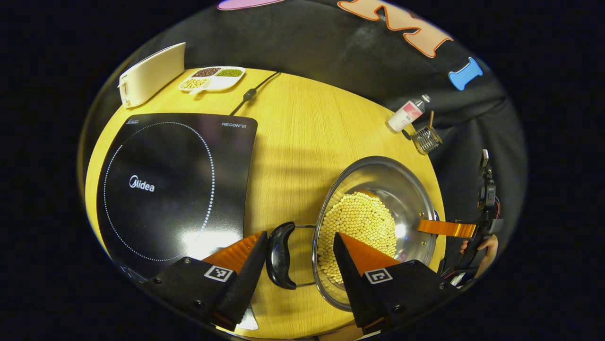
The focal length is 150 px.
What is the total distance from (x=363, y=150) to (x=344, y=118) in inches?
4.25

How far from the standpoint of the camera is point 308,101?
323 millimetres

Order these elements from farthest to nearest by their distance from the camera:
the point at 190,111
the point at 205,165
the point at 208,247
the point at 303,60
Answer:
the point at 303,60 → the point at 190,111 → the point at 205,165 → the point at 208,247

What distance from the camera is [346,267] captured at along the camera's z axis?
88 mm

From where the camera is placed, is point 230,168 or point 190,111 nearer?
point 230,168

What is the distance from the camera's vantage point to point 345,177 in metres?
0.179

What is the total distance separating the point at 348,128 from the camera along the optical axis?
324 millimetres

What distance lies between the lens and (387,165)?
211 millimetres

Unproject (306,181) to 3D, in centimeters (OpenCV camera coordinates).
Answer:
(0.4, 1.4, 23.3)

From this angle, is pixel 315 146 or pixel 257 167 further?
pixel 315 146

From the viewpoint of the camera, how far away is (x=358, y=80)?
0.363 meters

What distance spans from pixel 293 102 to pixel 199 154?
24.5 cm

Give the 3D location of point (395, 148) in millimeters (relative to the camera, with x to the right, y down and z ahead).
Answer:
(248, -75, 351)

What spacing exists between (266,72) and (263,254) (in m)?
0.464

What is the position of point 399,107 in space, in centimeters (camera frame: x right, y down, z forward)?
(35.9, -28.0, 43.4)

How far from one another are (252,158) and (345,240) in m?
0.179

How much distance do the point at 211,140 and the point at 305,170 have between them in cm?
14.9

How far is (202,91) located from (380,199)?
0.454 meters

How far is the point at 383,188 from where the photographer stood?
244 mm

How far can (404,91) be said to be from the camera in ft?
1.168

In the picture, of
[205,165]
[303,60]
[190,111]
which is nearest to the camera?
[205,165]

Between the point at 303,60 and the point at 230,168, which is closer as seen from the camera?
the point at 230,168

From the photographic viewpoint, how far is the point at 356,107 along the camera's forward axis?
15.12 inches
